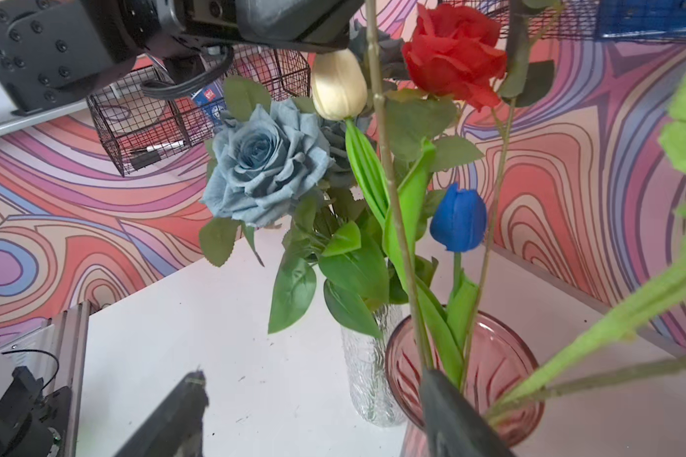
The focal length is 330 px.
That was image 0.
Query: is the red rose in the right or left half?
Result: Right
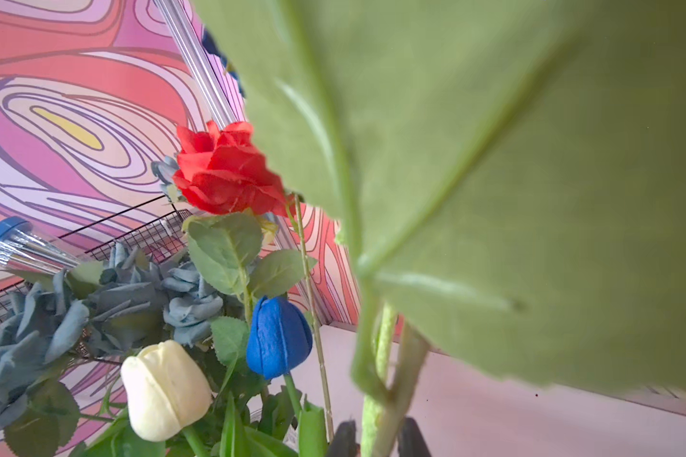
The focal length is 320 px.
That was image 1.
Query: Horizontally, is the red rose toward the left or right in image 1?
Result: Left
